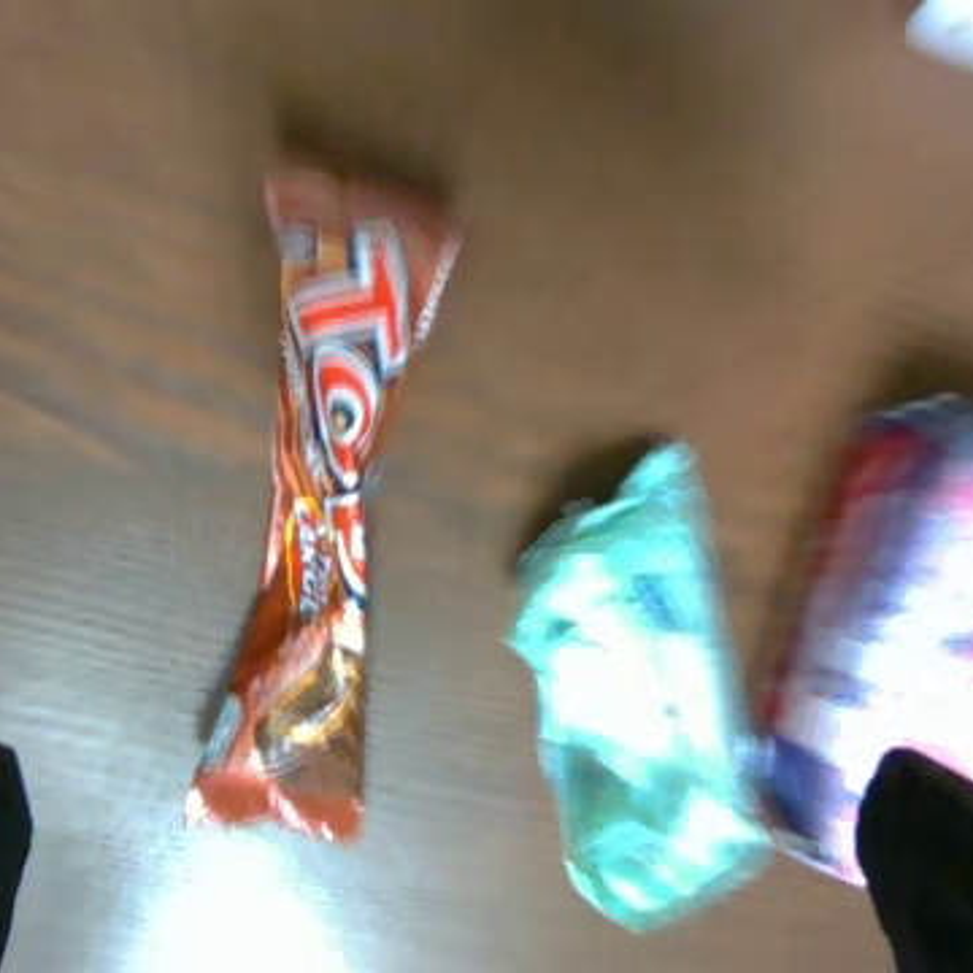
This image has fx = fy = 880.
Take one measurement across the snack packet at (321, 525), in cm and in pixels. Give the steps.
Physical size ~ 17.3 cm
Endpoints: (283, 823), (365, 182)
Apparent size = sqrt((365 - 283)**2 + (823 - 182)**2) = 646 px
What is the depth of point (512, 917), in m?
0.273
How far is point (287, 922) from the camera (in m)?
0.260
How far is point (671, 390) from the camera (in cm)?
26.1
